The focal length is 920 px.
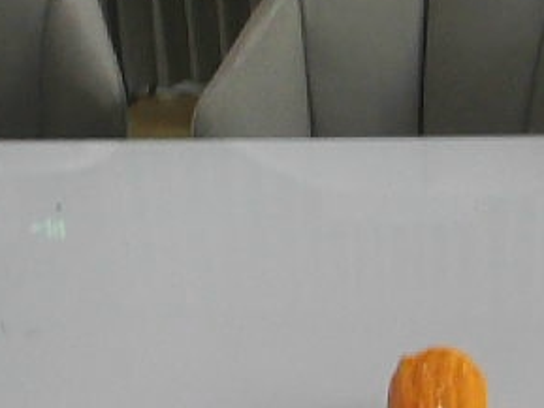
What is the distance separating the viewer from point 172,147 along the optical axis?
0.922m

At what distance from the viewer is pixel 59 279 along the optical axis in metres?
0.643

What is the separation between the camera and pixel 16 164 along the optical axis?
89.6cm

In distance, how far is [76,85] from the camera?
1156mm

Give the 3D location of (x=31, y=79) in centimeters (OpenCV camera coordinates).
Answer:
(-30.9, -15.9, 121.4)

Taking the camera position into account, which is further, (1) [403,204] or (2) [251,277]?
(1) [403,204]

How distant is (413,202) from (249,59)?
357 mm

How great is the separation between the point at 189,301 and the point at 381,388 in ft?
0.527

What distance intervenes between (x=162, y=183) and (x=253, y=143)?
0.130 m

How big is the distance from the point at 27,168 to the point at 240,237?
0.281 meters

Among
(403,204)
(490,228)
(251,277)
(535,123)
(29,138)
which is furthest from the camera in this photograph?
(29,138)

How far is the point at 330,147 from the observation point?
2.946 ft

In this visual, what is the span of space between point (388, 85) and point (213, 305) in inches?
21.20

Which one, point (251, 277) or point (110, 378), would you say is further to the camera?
point (251, 277)

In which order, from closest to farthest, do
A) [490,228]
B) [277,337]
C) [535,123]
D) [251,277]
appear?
[277,337]
[251,277]
[490,228]
[535,123]

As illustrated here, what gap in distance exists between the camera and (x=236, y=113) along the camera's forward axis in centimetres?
101.9

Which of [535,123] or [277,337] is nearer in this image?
[277,337]

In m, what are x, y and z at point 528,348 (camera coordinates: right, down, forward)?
(0.146, 0.082, 0.520)

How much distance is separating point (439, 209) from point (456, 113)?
339 mm

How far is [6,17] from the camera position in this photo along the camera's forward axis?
4.017 feet

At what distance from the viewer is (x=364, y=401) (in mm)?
479

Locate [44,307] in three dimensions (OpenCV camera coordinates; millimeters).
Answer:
(-147, 67, 603)

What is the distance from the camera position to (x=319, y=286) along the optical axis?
2.006 feet
